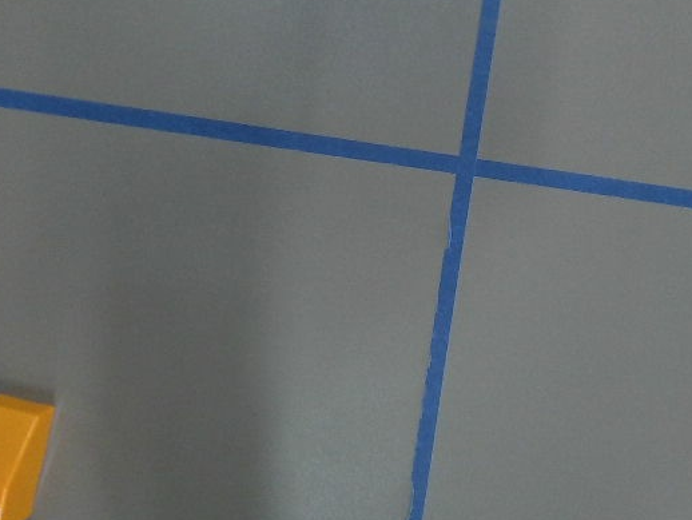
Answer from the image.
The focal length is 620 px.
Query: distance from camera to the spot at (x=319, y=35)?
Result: roughly 33.9 cm
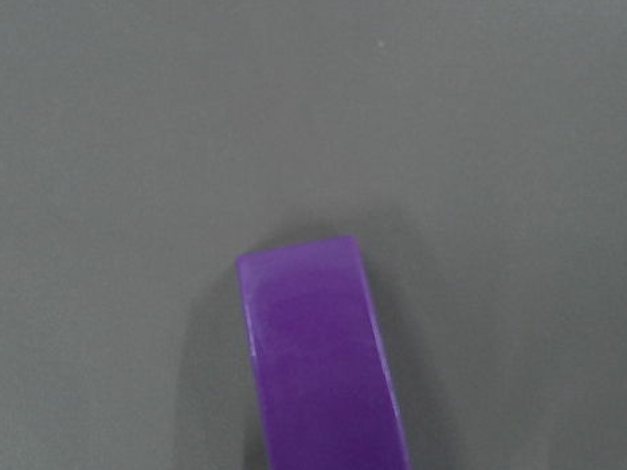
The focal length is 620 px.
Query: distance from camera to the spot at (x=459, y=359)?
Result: roughly 17.8 cm
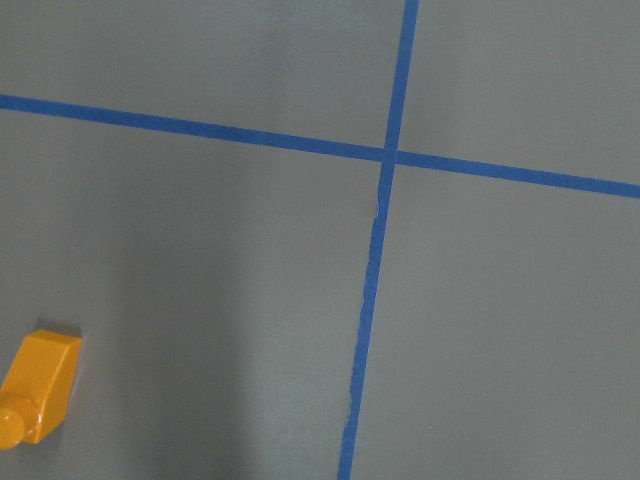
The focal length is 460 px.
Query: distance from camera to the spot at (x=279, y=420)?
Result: roughly 34.9 cm
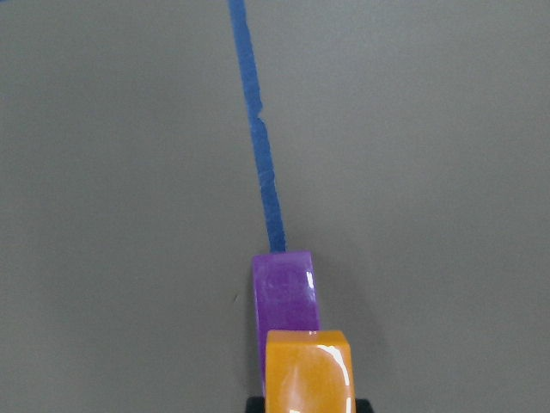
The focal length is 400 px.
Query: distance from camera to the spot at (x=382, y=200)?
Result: roughly 22.9 cm
